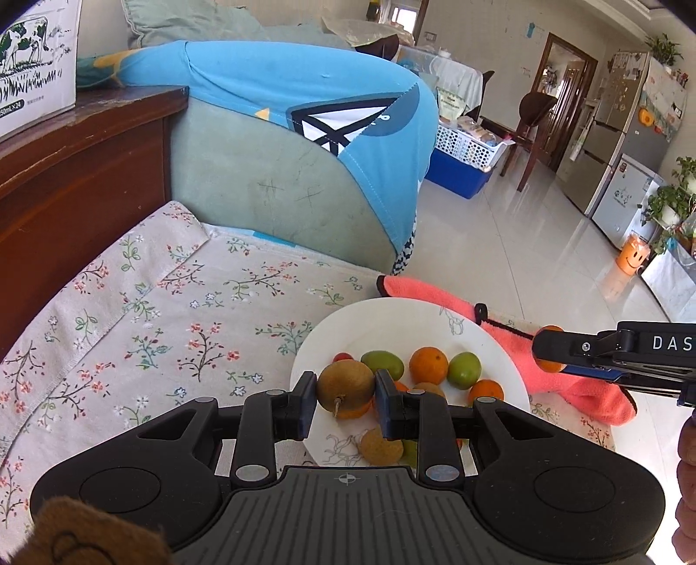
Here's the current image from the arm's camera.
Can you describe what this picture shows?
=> A black gripper holds a round brown fruit above a white plate of small fruits on a floral cloth, with a sofa and a tiled room behind, while another black gripper holds an orange fruit at the right.
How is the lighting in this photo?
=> Bright, even indoor light
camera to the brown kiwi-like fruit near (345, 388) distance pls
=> Roughly 5.5 inches from the viewpoint.
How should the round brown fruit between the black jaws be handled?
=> Grip it gently but steadily so it isn't bruised and doesn't roll away.
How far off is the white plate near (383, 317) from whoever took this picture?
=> About 12.3 inches.
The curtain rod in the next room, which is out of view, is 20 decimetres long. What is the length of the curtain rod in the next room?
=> The curtain rod is 20 decimetres long.
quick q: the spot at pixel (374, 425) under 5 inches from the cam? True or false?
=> False.
